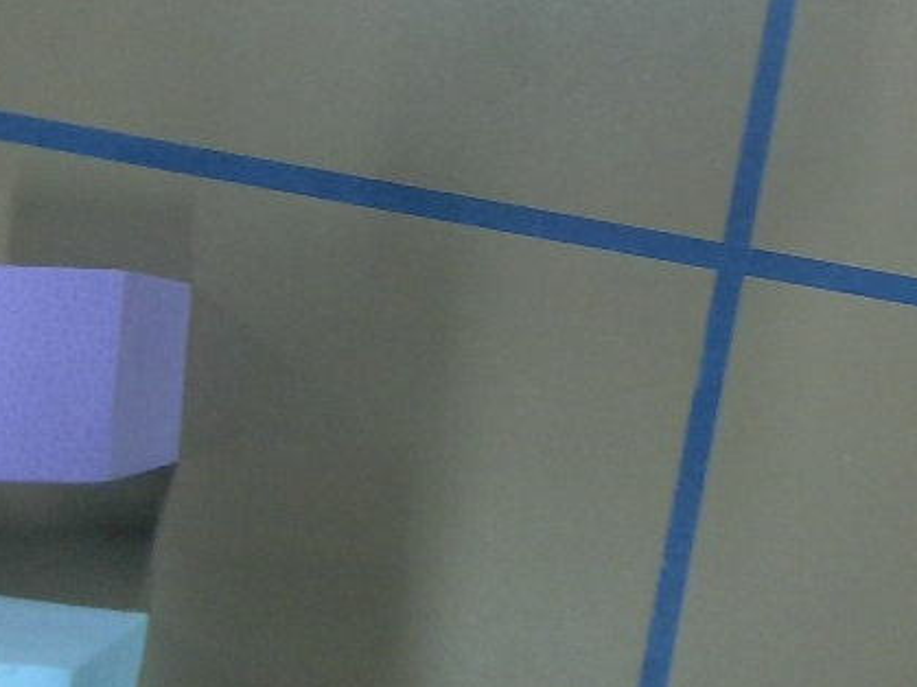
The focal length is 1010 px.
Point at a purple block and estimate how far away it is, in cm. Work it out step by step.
Position in the image: (38, 373)
Edges: (35, 479), (44, 267)
Span in pixels = √((44 - 35)² + (479 - 267)²) = 212 px
True span ≈ 5.8 cm
Distance = focal length × true span / span in pixels = 1010 × 5.8 / 212 = 27.6 cm
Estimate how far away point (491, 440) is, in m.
0.345
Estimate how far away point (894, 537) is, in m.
0.352
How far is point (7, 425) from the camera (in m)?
0.277
